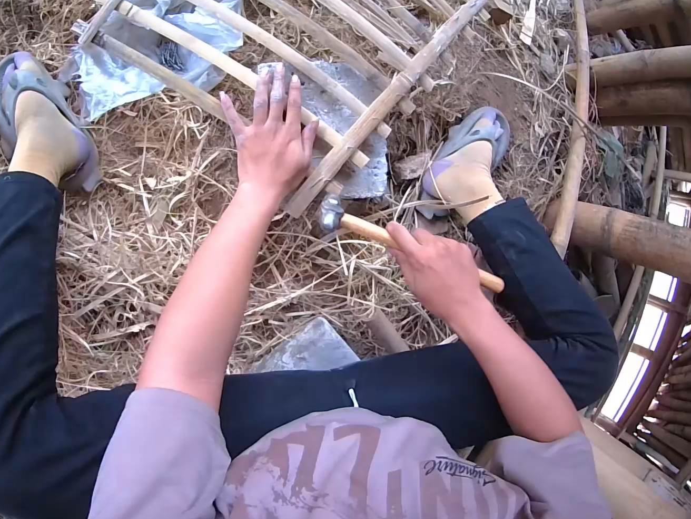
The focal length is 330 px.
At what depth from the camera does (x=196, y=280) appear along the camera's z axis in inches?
10.99

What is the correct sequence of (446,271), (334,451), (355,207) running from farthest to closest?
(355,207) → (446,271) → (334,451)

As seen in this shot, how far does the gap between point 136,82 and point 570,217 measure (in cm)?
79.8

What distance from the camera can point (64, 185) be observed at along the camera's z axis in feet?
1.110

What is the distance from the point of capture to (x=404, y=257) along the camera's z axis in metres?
0.385

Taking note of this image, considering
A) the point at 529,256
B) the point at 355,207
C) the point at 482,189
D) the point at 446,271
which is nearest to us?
the point at 446,271

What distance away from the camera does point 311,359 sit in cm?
52.3

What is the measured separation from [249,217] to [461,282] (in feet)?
0.835

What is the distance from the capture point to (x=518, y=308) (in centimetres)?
49.3

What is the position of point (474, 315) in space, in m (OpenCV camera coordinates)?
(0.153, 0.065, 0.358)

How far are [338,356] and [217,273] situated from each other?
311mm

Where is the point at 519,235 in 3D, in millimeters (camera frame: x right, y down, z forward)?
(278, -37, 462)

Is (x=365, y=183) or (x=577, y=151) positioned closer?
(x=365, y=183)

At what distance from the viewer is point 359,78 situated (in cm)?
42.5

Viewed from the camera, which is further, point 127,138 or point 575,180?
point 575,180

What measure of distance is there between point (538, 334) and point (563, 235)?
0.208 meters

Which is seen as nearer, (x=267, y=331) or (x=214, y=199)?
(x=214, y=199)

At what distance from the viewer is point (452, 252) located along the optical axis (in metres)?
0.370

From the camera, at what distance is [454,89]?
52.7 centimetres

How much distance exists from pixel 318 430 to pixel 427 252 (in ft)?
0.725

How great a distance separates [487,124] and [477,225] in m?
0.211

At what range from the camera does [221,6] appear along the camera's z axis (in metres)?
0.324

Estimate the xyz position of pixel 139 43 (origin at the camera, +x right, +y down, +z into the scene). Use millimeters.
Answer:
(-309, -341, 343)
